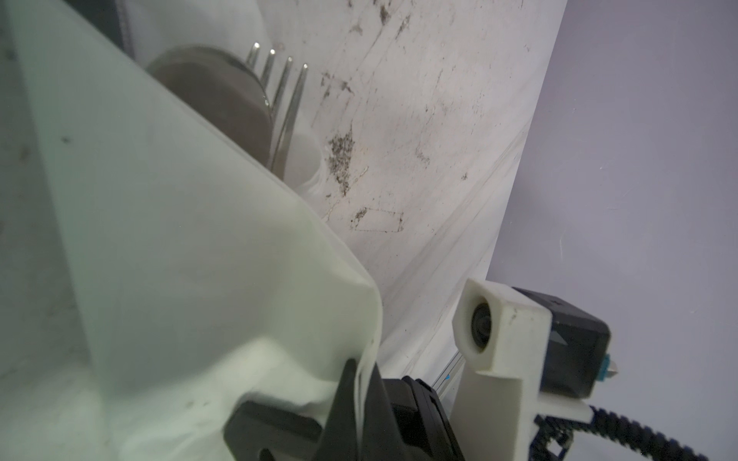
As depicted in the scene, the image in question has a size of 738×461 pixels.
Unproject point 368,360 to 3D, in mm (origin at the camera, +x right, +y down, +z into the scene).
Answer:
(2, 43, 89)

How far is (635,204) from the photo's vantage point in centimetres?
35.2

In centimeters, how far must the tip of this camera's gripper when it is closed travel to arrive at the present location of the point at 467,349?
5.0

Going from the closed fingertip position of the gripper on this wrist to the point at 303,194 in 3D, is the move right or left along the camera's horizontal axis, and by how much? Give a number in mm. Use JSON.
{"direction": "left", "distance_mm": 25}

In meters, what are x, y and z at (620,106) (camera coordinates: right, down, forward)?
(0.339, -0.149, 0.340)

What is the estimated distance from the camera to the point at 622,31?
325 mm

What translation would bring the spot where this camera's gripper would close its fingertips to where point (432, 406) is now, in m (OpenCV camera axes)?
(0.039, 0.042, 0.049)

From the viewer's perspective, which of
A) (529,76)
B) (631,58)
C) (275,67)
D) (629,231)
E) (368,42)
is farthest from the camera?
(629,231)

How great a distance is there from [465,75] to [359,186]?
118 mm

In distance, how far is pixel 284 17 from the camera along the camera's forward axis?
0.085 metres

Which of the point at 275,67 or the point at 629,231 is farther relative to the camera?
the point at 629,231

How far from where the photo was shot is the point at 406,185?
17.0 cm

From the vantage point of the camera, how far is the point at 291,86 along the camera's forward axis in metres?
0.094

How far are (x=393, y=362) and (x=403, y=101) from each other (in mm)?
212

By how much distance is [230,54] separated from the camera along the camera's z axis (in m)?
0.077

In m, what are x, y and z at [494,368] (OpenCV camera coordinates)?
(0.049, 0.049, 0.096)

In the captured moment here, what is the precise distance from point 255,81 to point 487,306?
116 mm

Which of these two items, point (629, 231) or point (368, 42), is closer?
point (368, 42)

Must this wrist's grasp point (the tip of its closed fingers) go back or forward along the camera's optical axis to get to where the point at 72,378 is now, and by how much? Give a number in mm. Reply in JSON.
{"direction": "back", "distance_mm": 22}

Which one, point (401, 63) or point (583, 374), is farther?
point (401, 63)

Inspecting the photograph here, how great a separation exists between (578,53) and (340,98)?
1.394ft

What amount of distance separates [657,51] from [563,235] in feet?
0.771

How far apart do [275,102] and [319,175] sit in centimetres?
3.3

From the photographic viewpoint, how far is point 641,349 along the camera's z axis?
38.3 cm

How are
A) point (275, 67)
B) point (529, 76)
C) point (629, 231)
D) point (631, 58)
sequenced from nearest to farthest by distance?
point (275, 67) < point (529, 76) < point (631, 58) < point (629, 231)

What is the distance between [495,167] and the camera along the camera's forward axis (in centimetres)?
29.8

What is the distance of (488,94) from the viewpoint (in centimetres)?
22.1
